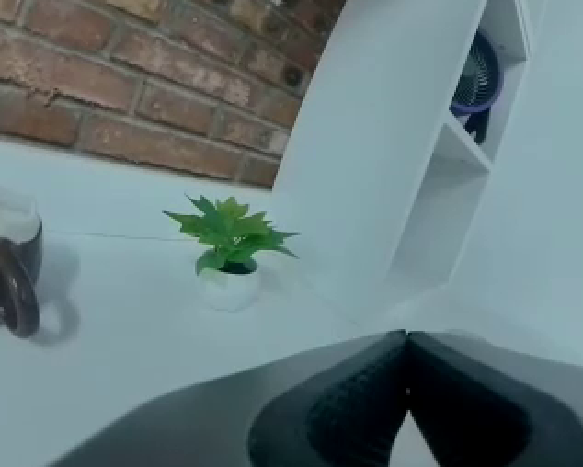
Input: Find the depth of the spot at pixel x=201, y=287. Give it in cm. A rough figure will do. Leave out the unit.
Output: 27
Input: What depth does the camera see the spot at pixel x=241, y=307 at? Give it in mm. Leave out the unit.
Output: 293
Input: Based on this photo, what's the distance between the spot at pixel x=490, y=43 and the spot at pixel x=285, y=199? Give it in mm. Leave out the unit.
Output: 407
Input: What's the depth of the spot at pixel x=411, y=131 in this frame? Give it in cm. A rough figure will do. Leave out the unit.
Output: 26
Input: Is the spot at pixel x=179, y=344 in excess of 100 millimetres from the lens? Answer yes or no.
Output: Yes.
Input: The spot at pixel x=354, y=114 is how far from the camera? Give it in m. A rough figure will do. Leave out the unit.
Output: 0.32
